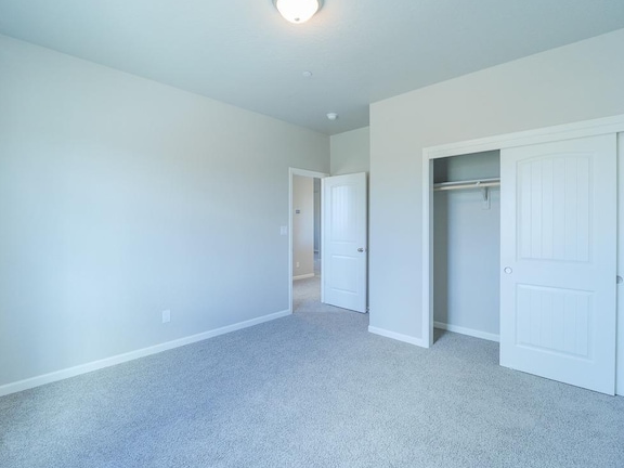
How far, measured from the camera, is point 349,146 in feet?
16.4

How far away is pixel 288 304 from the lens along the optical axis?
4597mm

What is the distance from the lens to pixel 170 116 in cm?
330

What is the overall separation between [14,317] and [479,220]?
455 centimetres

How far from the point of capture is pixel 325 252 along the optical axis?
5.16 metres

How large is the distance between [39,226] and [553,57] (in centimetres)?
446

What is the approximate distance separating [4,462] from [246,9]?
3107 millimetres

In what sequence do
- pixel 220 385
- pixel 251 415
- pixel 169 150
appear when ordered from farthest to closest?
pixel 169 150 → pixel 220 385 → pixel 251 415

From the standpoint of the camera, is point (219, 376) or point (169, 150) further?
point (169, 150)

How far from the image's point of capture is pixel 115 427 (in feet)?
6.81

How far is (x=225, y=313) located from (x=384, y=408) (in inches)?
87.4

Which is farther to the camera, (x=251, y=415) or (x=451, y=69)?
(x=451, y=69)

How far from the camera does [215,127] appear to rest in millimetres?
3701

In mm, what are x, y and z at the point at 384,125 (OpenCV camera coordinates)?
(836, -1274, 3667)

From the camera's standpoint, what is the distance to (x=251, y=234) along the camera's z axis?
413cm

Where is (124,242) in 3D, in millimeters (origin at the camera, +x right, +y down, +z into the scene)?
(-1827, 78, 3001)

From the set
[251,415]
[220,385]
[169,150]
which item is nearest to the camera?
[251,415]

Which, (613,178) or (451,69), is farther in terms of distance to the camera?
(451,69)

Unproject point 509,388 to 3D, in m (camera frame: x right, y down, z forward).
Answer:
(1.60, 1.25, 2.61)

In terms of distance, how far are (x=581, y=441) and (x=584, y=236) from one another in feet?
4.81

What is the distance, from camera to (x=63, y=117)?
2.64 m

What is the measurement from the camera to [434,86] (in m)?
3.26

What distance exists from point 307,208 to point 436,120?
191 inches
